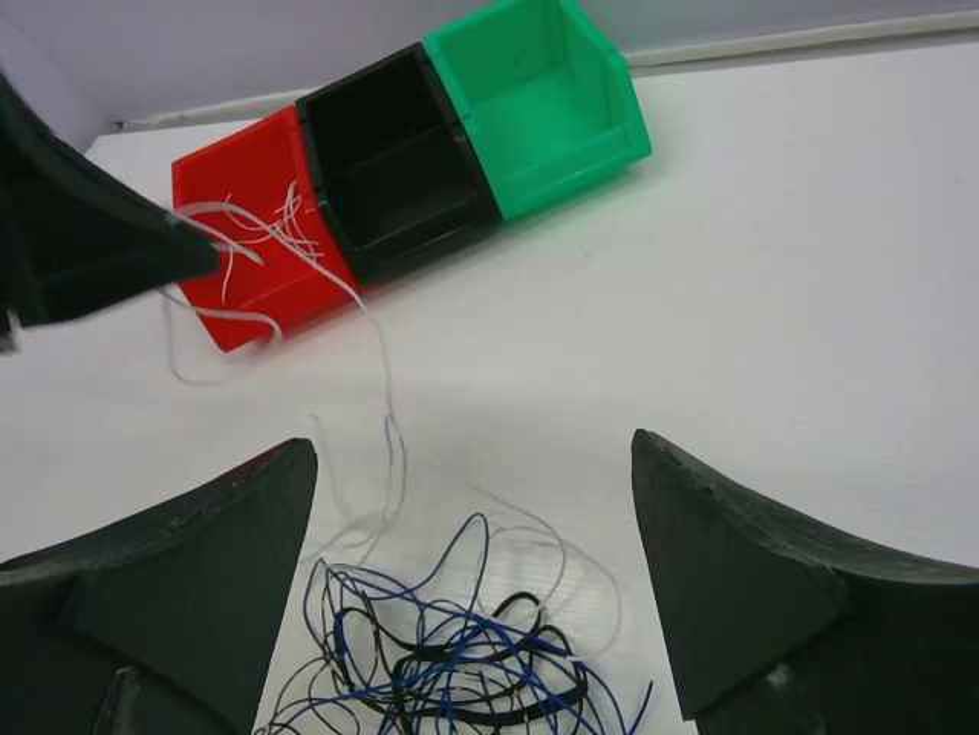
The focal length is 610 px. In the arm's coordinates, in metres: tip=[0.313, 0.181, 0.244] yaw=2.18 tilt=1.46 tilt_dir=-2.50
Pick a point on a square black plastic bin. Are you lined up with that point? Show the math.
Square black plastic bin: at (400, 179)
Spot straight below the gripper: (607, 621)
Offset right in the image ≈ -0.139 m
Offset up in the image ≈ 0.377 m
Image right, in the arm's axes = (cos(yaw), sin(yaw)) = (cos(2.18), sin(2.18)) = (-0.572, 0.820)
Image up, in the arm's axes = (-sin(yaw), cos(yaw)) = (-0.820, -0.572)
Move = offset right · image right + offset up · image up = -0.139 · (-0.572, 0.820) + 0.377 · (-0.820, -0.572) = (-0.230, -0.330) m
Goal = tip + move = (0.313, 0.181) + (-0.230, -0.330) = (0.083, -0.149) m
Length of the move = √((-0.230)² + (-0.330)²) = 0.402 m
Lined up (within 0.02 m)? 0.402 ≥ 0.02, so no
